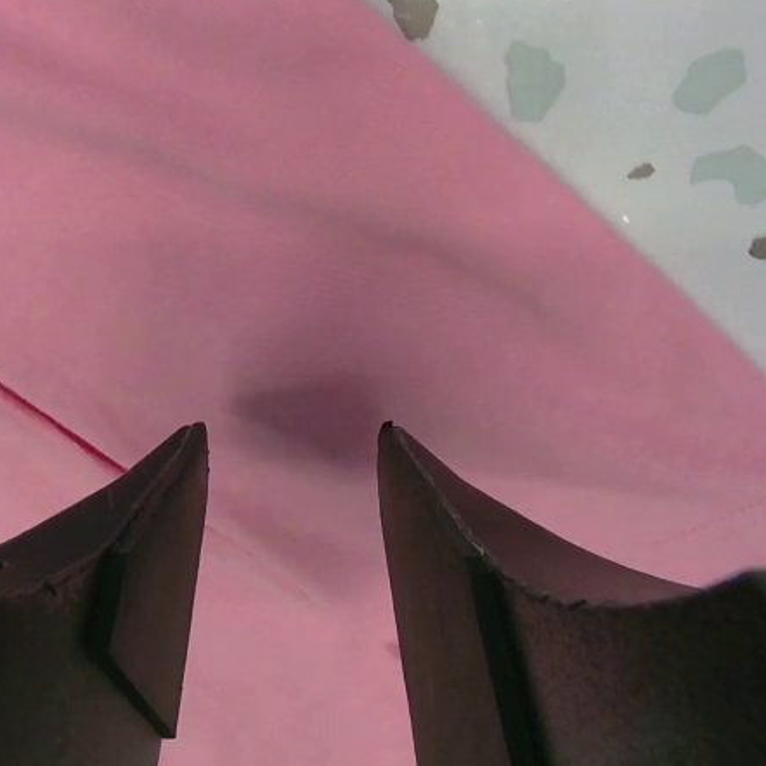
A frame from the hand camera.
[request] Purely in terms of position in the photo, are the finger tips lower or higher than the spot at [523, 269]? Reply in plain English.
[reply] In the photo, the finger tips appear lower than the spot at [523, 269].
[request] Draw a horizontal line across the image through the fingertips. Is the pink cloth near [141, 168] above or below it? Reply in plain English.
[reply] The pink cloth near [141, 168] appears above the fingertips in the image.
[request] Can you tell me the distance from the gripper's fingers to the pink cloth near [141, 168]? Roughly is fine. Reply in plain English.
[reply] Approximately 3 inches.
